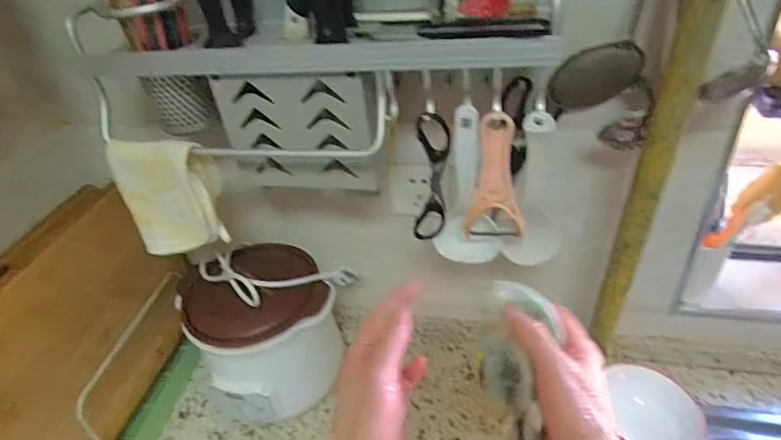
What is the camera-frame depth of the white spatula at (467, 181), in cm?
51.4
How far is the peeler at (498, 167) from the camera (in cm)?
49.2
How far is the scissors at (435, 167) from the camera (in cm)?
51.5
